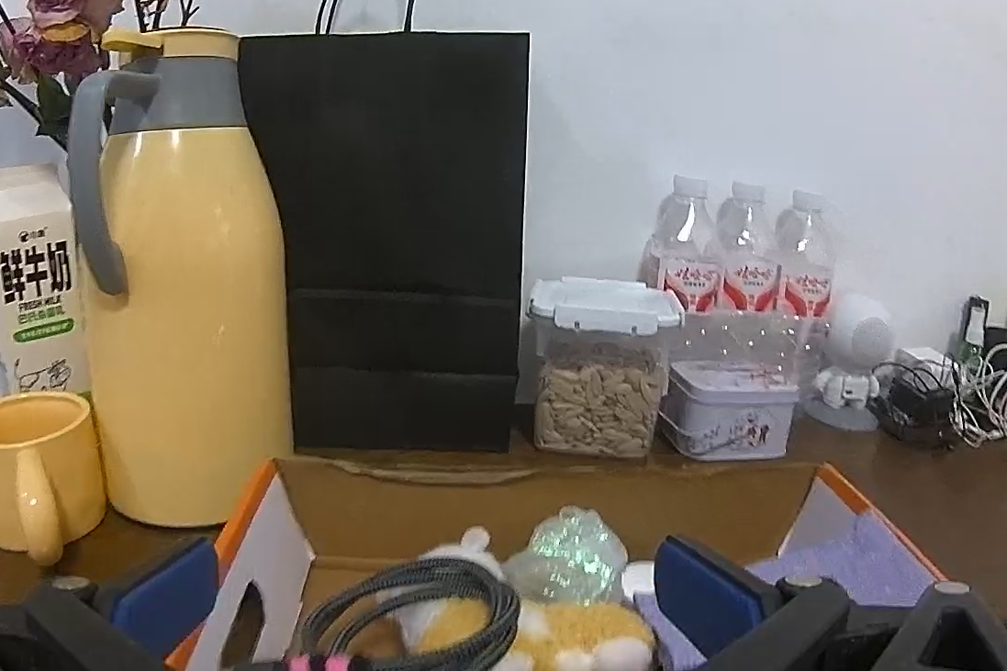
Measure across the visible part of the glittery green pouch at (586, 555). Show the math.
Actual size ≈ 5.3 cm
Edges: (518, 552), (627, 557)
Size in pixels = √((627 - 518)² + (557 - 552)²) = 109 px
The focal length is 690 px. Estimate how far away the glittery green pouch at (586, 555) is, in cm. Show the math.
Depth = focal length × actual size / size in pixels = 690 × 5.3 / 109 = 33.6 cm
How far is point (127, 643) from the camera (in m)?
0.076
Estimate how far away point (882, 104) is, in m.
0.570
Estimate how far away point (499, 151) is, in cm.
48.6
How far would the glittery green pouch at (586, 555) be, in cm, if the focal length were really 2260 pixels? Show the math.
Depth = focal length × actual size / size in pixels = 2260 × 5.3 / 109 = 109.9 cm
